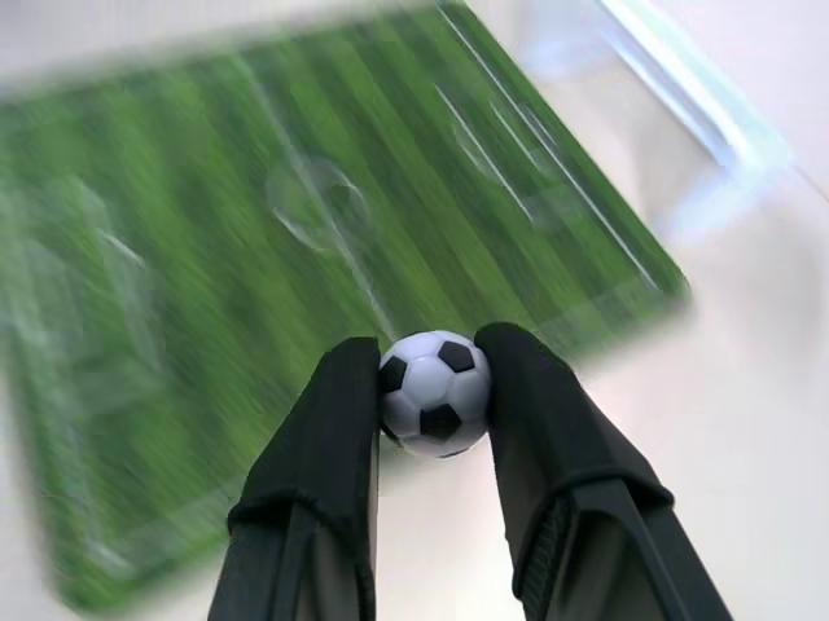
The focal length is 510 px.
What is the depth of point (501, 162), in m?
0.233
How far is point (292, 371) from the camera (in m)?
0.176
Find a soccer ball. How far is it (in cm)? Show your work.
Location: (437, 392)
Edge pixels: (435, 331), (435, 457)
Span in pixels = 457 − 331 = 126 px
Actual span ≈ 2.1 cm
Depth = focal length × actual span / span in pixels = 510 × 2.1 / 126 = 8.5 cm
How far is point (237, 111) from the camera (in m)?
0.222
